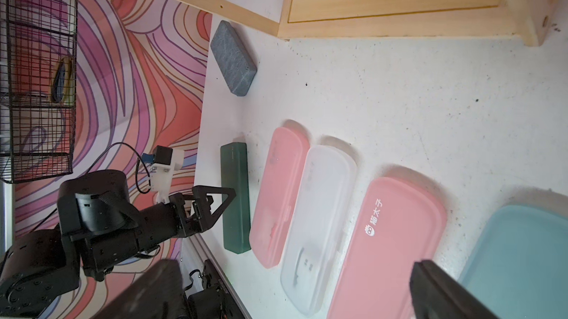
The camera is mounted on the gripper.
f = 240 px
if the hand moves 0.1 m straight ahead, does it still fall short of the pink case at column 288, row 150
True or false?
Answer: true
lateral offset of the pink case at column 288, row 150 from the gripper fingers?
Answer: Probably 0.021 m left.
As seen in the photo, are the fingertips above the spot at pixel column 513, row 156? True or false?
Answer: False.
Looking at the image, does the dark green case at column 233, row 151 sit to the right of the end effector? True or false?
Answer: false
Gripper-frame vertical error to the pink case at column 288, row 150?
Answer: The gripper should go 0.096 m down.
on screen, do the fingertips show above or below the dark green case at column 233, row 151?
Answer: In the shot, the fingertips are below the dark green case at column 233, row 151.
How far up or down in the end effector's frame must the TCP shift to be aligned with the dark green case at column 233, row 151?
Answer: Go 0.150 m down.
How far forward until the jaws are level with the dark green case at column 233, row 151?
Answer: Looks like 0.352 m.
